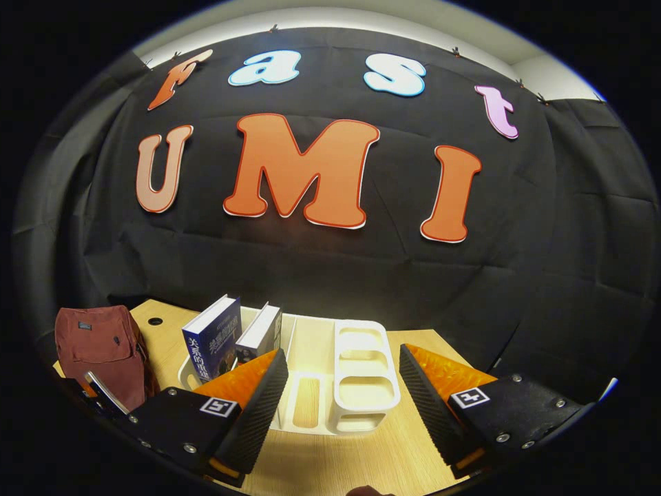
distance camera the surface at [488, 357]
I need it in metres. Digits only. 0.749
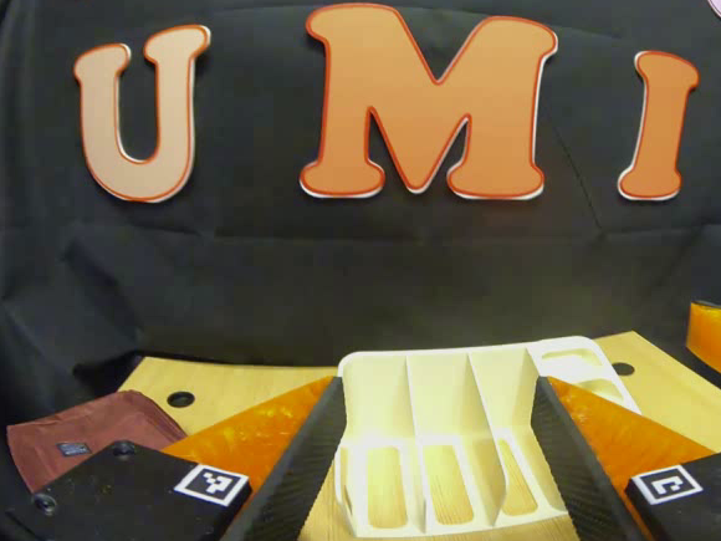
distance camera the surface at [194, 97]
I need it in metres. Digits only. 0.499
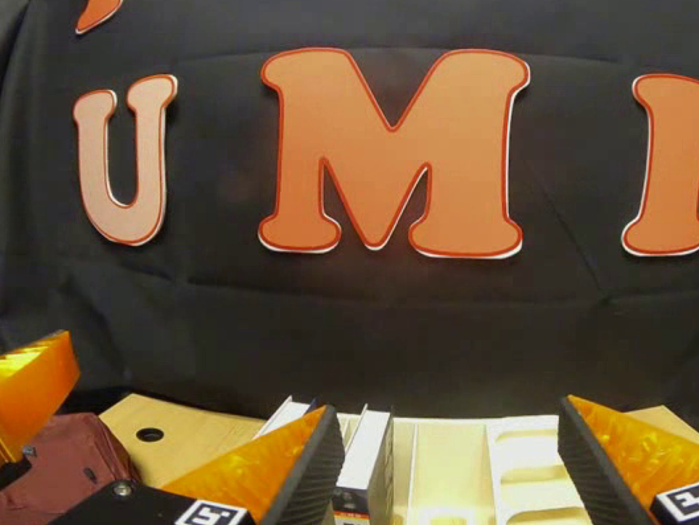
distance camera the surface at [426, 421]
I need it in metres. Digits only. 0.469
